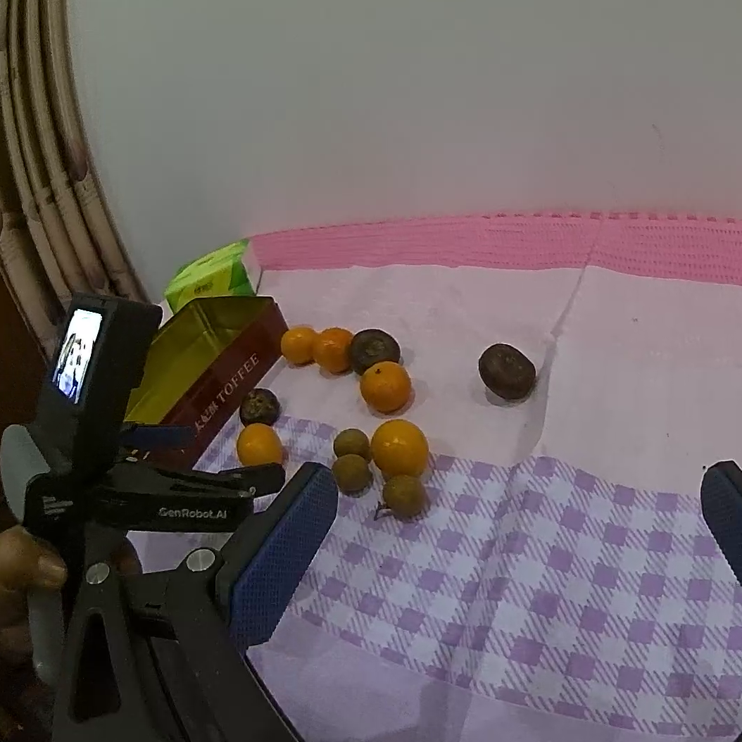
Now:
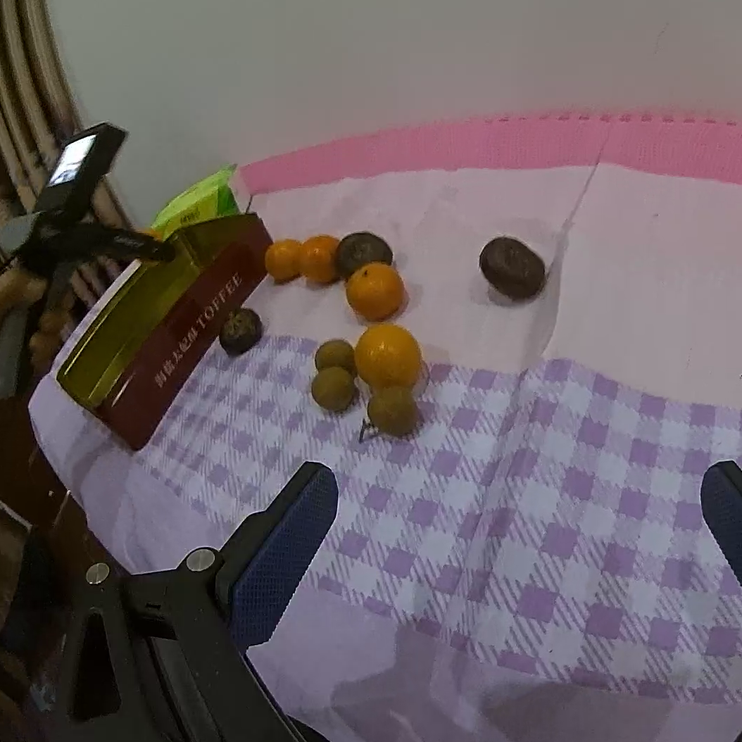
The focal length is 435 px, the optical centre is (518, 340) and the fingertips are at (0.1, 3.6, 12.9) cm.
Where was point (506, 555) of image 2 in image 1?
[502, 614]
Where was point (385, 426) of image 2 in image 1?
[398, 508]
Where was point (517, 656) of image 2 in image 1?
[511, 691]
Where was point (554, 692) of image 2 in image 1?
[540, 721]
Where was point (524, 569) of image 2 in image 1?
[517, 625]
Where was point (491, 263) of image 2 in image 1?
[488, 368]
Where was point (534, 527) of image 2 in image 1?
[525, 592]
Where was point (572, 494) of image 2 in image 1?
[556, 567]
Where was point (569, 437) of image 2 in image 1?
[553, 522]
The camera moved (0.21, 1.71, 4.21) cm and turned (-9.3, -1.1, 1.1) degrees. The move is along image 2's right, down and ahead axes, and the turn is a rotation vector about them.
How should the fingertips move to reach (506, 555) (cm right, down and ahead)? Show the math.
In image 1: (502, 614)
Lens distortion: too large to triangulate
Estimated depth: about 14.5 cm
Right of the camera: about -0.4 cm
Down from the camera: about 7.9 cm
Offset = (right, down, depth) - fingertips = (-0.4, 7.9, 14.5) - (0.1, 3.6, 12.9) = (-0.5, 4.3, 1.6) cm
Would closing now pinch that exact spot? no
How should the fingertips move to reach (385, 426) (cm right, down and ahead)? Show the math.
In image 1: (398, 508)
Lens distortion: too large to triangulate
Estimated depth: about 20.2 cm
Right of the camera: about -6.5 cm
Down from the camera: about 4.2 cm
Offset = (right, down, depth) - fingertips = (-6.5, 4.2, 20.2) - (0.1, 3.6, 12.9) = (-6.6, 0.6, 7.3) cm
Would closing now pinch that exact spot? no
